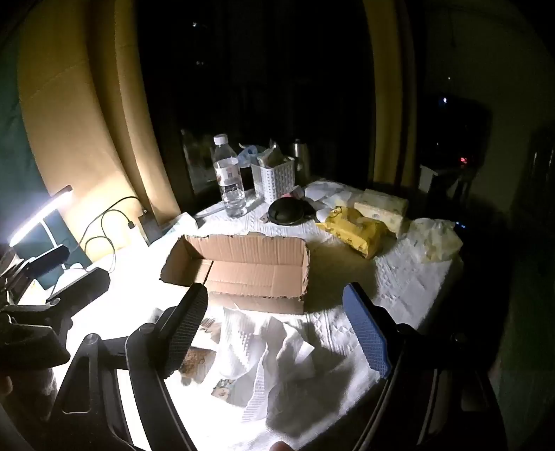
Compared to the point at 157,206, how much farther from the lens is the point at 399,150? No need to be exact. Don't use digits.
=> Twenty-six centimetres.
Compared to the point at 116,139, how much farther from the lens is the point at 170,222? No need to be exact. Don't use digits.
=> Twenty centimetres.
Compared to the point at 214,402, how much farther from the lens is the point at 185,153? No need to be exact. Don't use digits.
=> Thirty-four centimetres.
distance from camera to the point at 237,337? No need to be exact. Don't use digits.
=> Twenty-four centimetres.
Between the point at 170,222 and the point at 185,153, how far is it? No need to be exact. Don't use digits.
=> Twenty centimetres.
